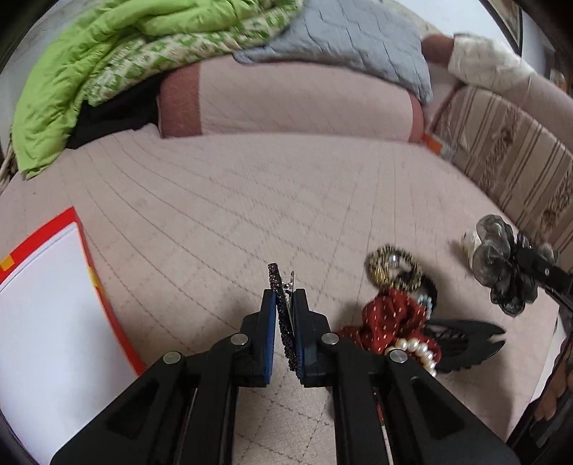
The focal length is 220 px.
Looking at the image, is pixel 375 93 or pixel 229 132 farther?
pixel 375 93

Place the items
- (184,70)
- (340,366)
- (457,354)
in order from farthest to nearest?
1. (184,70)
2. (457,354)
3. (340,366)

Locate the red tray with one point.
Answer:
(90, 272)

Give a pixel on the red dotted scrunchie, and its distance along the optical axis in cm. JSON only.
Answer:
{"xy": [390, 315], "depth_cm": 13.2}

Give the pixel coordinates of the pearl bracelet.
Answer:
(415,349)

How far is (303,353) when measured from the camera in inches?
2.91

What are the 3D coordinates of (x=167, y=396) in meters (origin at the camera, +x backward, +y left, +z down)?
(-0.049, 0.037, 0.049)

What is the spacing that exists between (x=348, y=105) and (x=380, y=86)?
15.3 cm

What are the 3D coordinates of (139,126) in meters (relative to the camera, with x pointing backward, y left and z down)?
(-0.386, 0.344, -0.266)

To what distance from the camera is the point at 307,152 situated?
0.38 meters

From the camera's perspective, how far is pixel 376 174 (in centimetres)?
36.3

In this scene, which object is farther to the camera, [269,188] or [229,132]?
[229,132]

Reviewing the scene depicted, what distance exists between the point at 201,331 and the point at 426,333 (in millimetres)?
174

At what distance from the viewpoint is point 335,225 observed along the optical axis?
24.9 cm

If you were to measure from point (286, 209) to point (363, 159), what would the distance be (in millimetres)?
250

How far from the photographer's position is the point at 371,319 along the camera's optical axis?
13.5 centimetres

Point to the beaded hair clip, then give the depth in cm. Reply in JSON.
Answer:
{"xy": [283, 308], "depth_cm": 11.2}

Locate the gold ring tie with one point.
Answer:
(392, 267)

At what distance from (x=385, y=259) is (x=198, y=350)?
0.638ft

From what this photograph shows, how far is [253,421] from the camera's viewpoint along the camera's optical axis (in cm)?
10.5

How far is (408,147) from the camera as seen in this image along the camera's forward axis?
1.803ft

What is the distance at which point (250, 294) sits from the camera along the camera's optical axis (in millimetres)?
173
